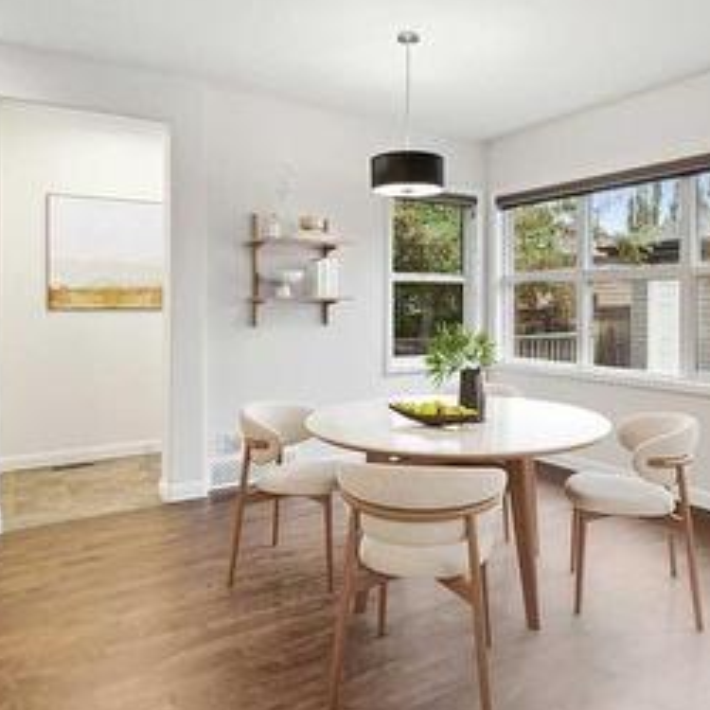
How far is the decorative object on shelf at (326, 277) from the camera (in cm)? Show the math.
Edges: (325, 256), (325, 300)
Actual size ≈ 30.8 cm
Size in the image = 300 − 256 = 44 px
Focal length ≈ 650 px
Distance from the camera = focal length × actual size ÷ size in the image = 650 × 30.8 ÷ 44 = 455.0 cm
